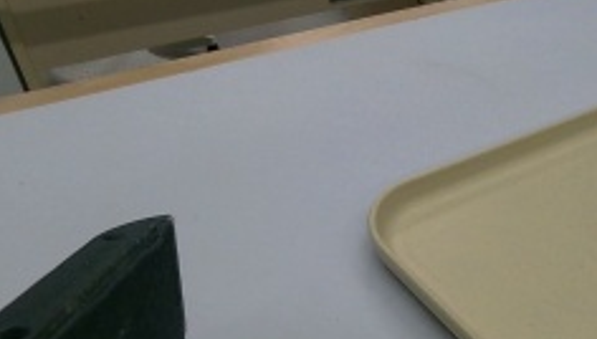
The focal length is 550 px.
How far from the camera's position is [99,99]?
397 mm

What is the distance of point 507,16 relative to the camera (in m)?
0.47

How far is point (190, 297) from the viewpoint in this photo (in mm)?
215

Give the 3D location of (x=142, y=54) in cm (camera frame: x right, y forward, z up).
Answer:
(-37.1, 141.6, 27.7)

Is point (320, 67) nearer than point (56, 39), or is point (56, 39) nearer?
point (320, 67)

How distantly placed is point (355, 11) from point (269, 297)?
4.702 feet

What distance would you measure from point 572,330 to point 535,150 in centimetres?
11.7

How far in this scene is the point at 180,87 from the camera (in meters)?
0.40

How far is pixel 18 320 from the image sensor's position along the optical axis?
6.4 centimetres

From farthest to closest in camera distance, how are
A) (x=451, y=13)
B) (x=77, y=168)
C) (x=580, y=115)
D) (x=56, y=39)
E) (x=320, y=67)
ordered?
1. (x=56, y=39)
2. (x=451, y=13)
3. (x=320, y=67)
4. (x=77, y=168)
5. (x=580, y=115)

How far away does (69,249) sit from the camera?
0.25m

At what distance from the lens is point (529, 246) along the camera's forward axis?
0.697 feet

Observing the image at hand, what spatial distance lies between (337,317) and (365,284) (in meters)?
0.02

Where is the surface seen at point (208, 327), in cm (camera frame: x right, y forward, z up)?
(-3.2, 20.0, -5.7)

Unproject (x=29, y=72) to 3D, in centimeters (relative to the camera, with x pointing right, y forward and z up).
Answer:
(-57.8, 129.0, 20.8)

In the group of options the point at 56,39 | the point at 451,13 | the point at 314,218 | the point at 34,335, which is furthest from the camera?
the point at 56,39

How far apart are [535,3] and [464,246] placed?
0.37 meters

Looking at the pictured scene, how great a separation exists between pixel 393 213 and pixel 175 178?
120 millimetres

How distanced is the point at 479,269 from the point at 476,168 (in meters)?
0.07

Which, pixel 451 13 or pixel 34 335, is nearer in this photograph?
pixel 34 335

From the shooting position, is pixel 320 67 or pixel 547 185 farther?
pixel 320 67

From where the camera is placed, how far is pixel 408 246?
0.729ft

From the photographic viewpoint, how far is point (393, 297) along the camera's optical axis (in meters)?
0.20
